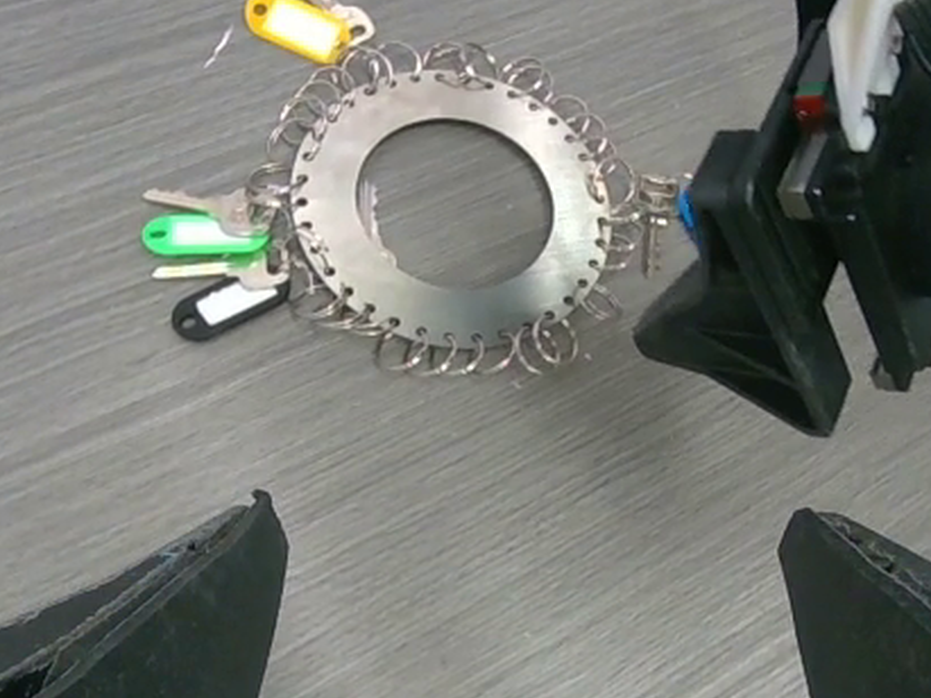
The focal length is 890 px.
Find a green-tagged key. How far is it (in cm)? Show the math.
Location: (177, 234)
Endpoints: (143, 235), (268, 235)
Span in the image = 268 − 143 = 125 px
Physical span ≈ 4.9 cm
Distance = focal length × physical span / span in the image = 890 × 4.9 / 125 = 34.9 cm
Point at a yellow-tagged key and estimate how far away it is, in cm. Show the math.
Location: (309, 30)
Endpoints: (246, 3), (346, 47)
Span in the image = √((346 − 246)² + (47 − 3)²) = 109 px
Physical span ≈ 4.9 cm
Distance = focal length × physical span / span in the image = 890 × 4.9 / 109 = 40.0 cm
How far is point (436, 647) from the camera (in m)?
0.333
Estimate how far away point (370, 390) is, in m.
0.359
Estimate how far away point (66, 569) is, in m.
0.314
